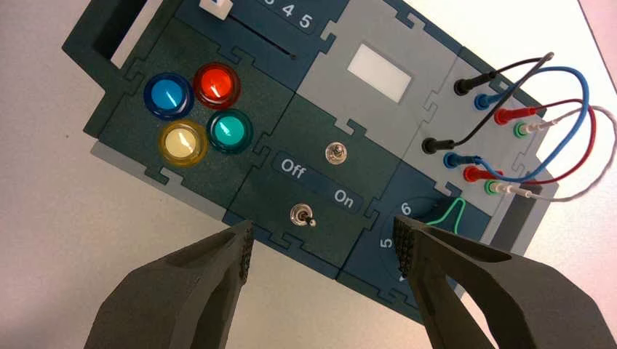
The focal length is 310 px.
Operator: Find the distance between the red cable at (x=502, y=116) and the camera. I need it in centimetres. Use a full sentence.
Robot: The scene depth at the red cable at (x=502, y=116) is 25.6 centimeters.
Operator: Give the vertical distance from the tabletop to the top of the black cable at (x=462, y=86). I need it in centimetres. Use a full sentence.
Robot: The top of the black cable at (x=462, y=86) is 11.7 centimeters above the tabletop.
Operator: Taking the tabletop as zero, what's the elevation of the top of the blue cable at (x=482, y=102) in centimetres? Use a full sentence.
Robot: Measured up from the tabletop, the highest point of the blue cable at (x=482, y=102) is at 9.2 centimeters.
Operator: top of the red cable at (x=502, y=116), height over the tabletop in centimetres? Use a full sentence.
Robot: Measured up from the tabletop, the highest point of the red cable at (x=502, y=116) is at 11.5 centimeters.
